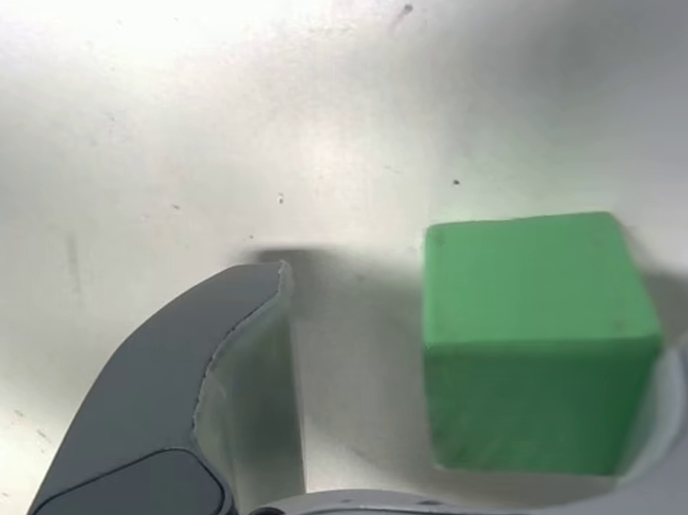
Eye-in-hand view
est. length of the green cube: 5.2 cm.
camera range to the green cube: 9.5 cm.
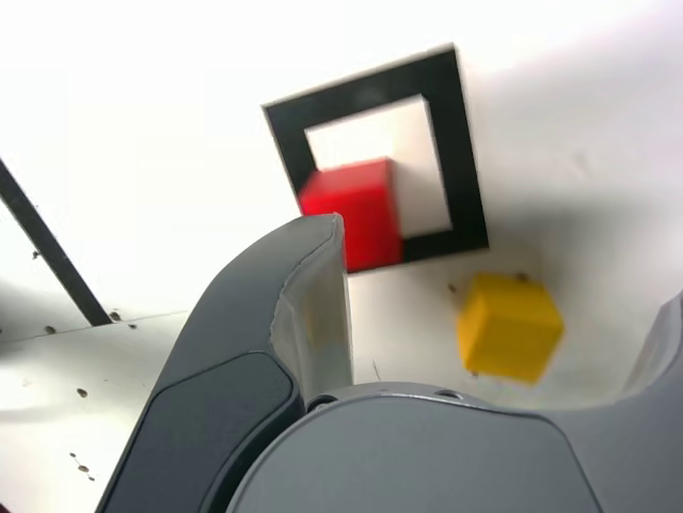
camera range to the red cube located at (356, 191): 18.3 cm.
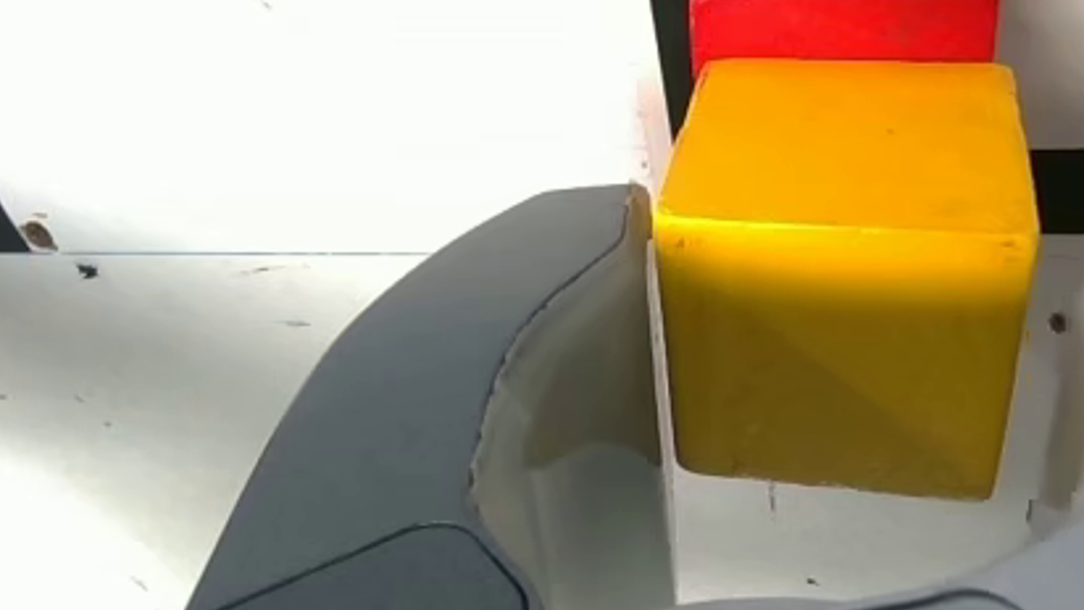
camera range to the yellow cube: 10.5 cm.
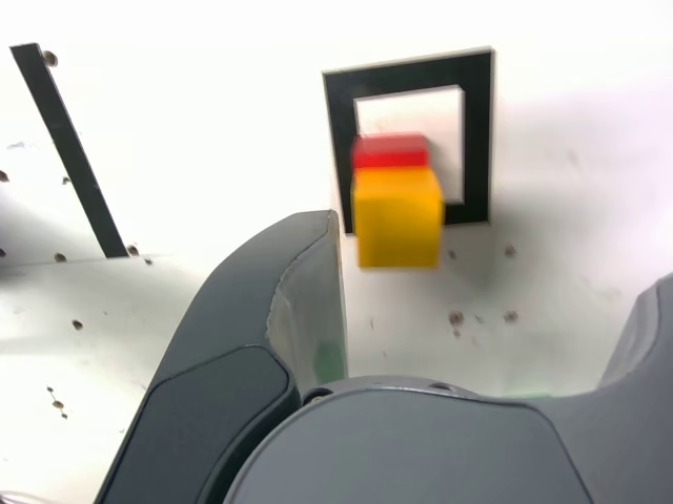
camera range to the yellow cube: 18.8 cm.
